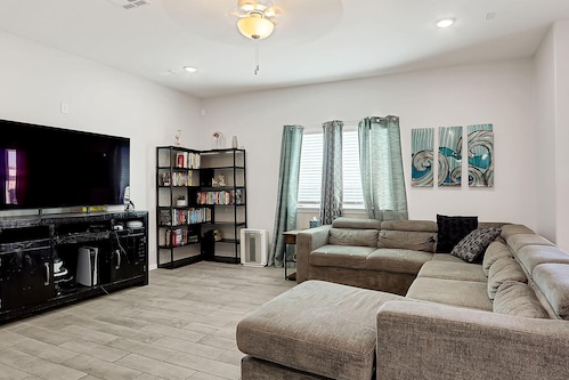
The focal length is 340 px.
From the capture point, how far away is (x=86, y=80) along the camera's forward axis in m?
4.29

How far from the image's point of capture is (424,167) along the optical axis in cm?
443

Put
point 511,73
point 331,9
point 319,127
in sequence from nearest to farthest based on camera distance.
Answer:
point 331,9 < point 511,73 < point 319,127

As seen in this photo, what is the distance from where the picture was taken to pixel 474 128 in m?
4.17

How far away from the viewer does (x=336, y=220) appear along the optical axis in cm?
463

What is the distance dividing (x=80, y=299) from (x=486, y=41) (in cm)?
509

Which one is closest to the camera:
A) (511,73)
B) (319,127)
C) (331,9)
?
(331,9)

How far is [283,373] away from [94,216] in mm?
2985

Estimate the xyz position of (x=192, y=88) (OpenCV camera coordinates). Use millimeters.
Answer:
(-1439, -1597, 5504)

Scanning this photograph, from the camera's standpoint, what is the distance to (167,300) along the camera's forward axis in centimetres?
371

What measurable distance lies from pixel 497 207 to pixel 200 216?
169 inches

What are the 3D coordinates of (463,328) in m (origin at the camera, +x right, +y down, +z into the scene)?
(0.68, 0.52, 1.25)

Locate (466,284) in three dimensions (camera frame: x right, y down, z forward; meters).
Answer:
(1.37, 0.71, 2.49)

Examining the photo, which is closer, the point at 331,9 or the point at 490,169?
the point at 331,9

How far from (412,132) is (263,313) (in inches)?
139

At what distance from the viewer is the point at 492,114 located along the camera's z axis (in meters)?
4.13

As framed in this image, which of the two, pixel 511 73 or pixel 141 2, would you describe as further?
pixel 511 73

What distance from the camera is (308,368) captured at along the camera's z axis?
1.57 metres

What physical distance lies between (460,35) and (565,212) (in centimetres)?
200

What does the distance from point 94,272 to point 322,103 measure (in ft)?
12.1

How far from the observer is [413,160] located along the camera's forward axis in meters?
4.51

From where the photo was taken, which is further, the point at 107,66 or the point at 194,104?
the point at 194,104

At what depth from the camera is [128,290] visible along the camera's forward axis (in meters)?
4.15
